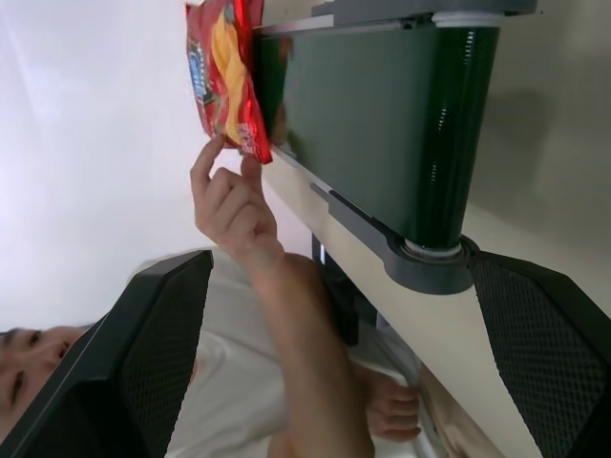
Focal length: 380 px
Do you think the spot at (161, 380) or the red crisp bag located at (223, 81) is closer to the camera?
=> The spot at (161, 380)
How far back from the lens is the spot at (383, 420)? Round it.
=> Approximately 50 centimeters
Is the camera more than 20 centimeters away from the spot at (267, 272)? (Y/N)
=> Y
Tell me the distance from the camera to the spot at (287, 319). Round it.
=> Approximately 49 centimeters
At what distance from the camera does the spot at (568, 317) appear? Round it.
=> Approximately 6 centimeters
Estimate depth: the spot at (557, 304). Round it.
=> Approximately 7 centimeters
What distance separates the spot at (415, 382) from the camera? Round it.
=> Approximately 55 centimeters
Not the pixel distance, the real one: how far is the spot at (161, 380) from the red crisp bag located at (223, 81)? Round it.
=> Approximately 32 centimeters
